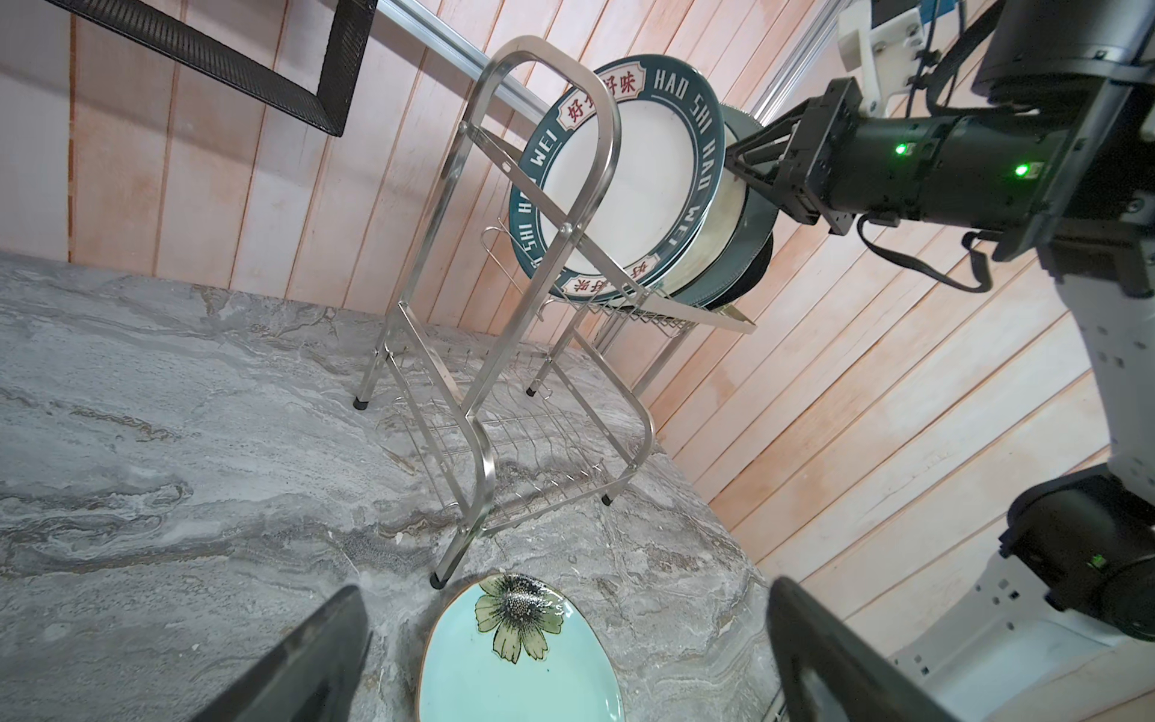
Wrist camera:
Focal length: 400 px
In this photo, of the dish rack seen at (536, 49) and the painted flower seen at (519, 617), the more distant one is the painted flower.
